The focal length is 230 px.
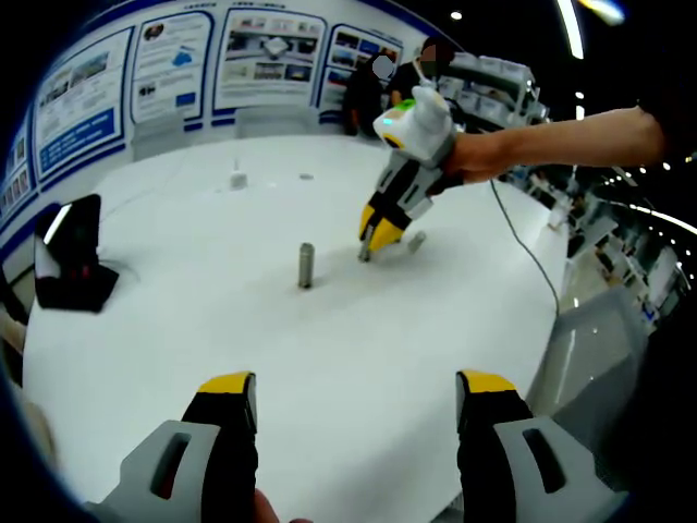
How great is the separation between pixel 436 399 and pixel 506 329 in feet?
0.538

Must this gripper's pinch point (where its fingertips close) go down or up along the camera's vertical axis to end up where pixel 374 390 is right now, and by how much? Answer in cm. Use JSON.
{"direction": "down", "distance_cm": 5.2}

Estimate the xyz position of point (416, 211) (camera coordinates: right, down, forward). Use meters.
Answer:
(0.073, -0.063, 0.251)

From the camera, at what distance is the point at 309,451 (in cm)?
13.4

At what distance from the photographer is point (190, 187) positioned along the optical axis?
41.0 cm

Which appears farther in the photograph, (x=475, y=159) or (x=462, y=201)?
(x=462, y=201)

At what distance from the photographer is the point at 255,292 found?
0.798 ft

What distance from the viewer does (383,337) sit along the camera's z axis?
231 mm

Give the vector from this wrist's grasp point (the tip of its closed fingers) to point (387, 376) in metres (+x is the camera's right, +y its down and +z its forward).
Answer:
(0.029, 0.044, 0.082)

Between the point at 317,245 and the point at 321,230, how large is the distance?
0.042 m

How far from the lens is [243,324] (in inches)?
8.25

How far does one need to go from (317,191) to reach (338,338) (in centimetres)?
34.6

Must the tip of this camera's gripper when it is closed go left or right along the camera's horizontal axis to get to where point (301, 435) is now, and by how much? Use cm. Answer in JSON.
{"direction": "left", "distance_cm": 4.4}

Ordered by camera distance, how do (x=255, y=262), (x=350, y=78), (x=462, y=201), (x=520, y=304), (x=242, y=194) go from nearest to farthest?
(x=255, y=262) → (x=520, y=304) → (x=242, y=194) → (x=462, y=201) → (x=350, y=78)

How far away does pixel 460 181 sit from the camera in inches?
10.27

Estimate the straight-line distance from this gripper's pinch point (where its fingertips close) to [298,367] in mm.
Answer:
95

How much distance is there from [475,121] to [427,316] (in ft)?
9.401

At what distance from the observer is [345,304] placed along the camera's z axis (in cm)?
25.6

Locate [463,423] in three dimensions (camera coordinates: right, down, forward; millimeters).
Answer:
(48, 68, 75)

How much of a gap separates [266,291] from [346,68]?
249.4 cm

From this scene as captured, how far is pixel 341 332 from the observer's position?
227 millimetres

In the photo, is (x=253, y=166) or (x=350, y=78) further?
(x=350, y=78)

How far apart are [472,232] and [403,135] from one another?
356mm

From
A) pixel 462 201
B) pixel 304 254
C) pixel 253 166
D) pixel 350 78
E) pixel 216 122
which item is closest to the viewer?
pixel 304 254

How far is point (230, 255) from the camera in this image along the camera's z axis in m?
0.278

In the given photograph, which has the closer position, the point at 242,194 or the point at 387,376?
the point at 387,376

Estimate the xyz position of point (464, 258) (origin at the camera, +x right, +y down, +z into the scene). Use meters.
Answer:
(0.200, -0.015, 0.380)
